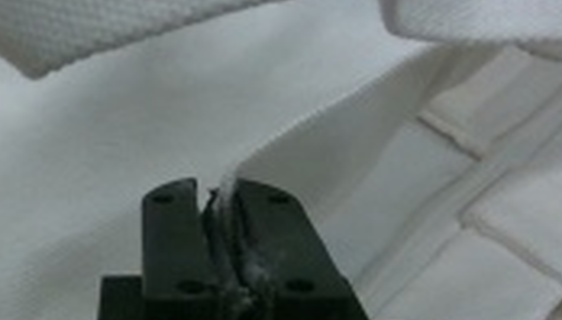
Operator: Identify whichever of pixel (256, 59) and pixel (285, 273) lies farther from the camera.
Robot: Pixel (256, 59).
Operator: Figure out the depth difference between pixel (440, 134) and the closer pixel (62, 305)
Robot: 5.4 cm.
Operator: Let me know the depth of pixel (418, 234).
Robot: 17.9 cm.
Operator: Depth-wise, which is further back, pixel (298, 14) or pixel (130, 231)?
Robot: Pixel (298, 14).
